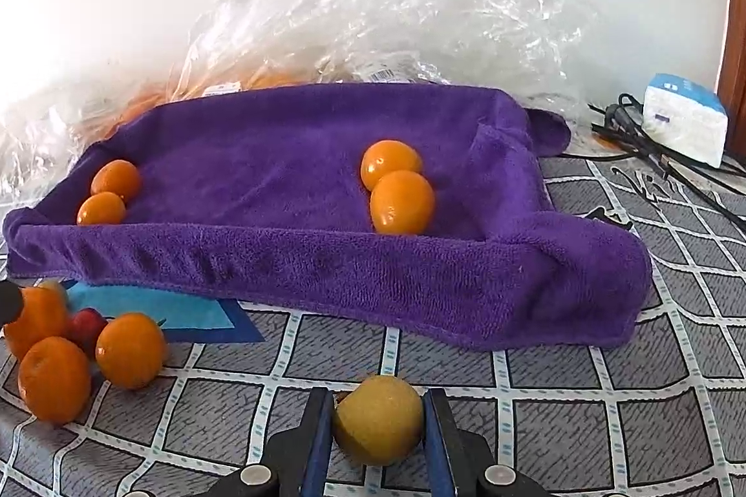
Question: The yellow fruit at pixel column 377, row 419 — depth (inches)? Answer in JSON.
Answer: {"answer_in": 4.2}

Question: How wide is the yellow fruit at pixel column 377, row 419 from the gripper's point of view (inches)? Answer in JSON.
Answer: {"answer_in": 1.1}

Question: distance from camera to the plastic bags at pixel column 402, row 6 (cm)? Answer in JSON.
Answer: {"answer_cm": 32.1}

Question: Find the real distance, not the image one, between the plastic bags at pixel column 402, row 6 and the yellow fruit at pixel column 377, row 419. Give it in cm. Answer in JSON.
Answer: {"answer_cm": 39.2}

